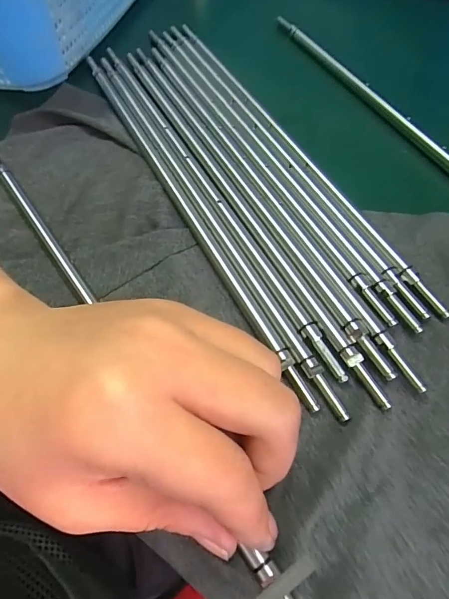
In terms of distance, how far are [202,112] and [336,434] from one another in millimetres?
196

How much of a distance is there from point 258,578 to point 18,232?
19.4cm

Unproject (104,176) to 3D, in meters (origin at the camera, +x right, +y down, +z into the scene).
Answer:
(-0.070, -0.071, 0.227)

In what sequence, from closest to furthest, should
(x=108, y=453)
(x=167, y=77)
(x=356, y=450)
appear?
(x=108, y=453) → (x=356, y=450) → (x=167, y=77)

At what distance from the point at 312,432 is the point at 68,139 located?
21.9 cm

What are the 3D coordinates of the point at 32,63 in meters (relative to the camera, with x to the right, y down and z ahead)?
(-0.128, -0.158, 0.262)

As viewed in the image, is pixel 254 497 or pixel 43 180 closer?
pixel 254 497

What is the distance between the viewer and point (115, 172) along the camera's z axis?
0.228 metres

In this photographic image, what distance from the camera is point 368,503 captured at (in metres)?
0.135

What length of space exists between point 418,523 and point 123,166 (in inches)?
8.70

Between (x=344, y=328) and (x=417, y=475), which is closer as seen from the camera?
(x=417, y=475)

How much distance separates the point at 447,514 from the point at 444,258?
0.110 metres

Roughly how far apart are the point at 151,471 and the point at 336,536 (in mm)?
73

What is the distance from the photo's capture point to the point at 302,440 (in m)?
0.149

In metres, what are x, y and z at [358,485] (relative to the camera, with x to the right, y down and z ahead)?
(0.047, 0.065, 0.138)

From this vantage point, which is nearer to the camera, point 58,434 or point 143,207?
point 58,434

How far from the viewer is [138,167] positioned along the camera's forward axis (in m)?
0.229

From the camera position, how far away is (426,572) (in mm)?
127

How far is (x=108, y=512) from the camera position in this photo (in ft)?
0.390

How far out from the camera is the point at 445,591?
4.90 inches

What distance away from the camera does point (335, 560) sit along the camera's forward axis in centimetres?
12.8

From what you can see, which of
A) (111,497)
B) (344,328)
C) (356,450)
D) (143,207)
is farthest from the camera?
(143,207)

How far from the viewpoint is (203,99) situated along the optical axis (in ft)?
0.807
